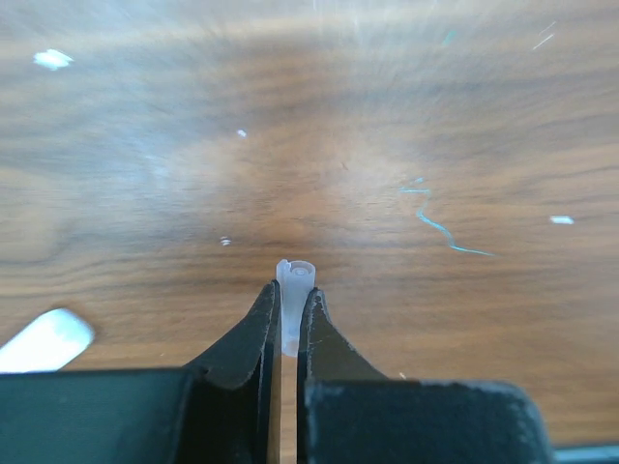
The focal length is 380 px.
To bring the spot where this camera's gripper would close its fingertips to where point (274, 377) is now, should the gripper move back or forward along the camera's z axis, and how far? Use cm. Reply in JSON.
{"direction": "back", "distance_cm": 5.2}

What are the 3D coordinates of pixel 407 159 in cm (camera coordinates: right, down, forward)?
(3.7, -3.1, 15.3)

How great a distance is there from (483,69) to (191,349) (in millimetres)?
178

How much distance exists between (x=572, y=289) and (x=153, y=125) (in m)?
0.207

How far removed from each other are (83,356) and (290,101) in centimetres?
15.6

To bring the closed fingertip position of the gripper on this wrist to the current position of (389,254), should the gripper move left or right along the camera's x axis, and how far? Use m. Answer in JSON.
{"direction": "right", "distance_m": 0.041}

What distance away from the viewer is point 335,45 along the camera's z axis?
0.436 feet

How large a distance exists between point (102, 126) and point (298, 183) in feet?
0.250

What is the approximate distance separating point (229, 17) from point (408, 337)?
16.2cm

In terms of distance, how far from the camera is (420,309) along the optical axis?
18.5 cm

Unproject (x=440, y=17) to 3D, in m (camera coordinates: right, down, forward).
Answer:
(0.044, -0.077, 0.131)

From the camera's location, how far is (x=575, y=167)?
0.160 m

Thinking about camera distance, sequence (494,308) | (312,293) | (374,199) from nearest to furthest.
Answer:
1. (312,293)
2. (374,199)
3. (494,308)

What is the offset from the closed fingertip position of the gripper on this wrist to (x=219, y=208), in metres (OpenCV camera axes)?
(-0.032, -0.035, 0.007)

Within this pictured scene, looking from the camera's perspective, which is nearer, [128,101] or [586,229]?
[128,101]

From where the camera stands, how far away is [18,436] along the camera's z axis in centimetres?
3.1

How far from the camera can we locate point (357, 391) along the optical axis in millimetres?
33

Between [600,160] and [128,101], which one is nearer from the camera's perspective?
[128,101]

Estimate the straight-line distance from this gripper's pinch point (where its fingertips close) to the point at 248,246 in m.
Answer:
0.033

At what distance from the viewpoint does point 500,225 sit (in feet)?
0.554

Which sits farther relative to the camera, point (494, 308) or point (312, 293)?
point (494, 308)

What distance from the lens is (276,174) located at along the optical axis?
5.95 inches

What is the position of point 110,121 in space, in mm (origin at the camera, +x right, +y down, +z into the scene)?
(-76, -42, 138)

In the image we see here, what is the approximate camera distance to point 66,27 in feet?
0.408

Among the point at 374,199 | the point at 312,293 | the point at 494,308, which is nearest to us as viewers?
the point at 312,293

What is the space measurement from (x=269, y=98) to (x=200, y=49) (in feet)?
0.093

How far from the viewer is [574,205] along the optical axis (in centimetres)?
16.7
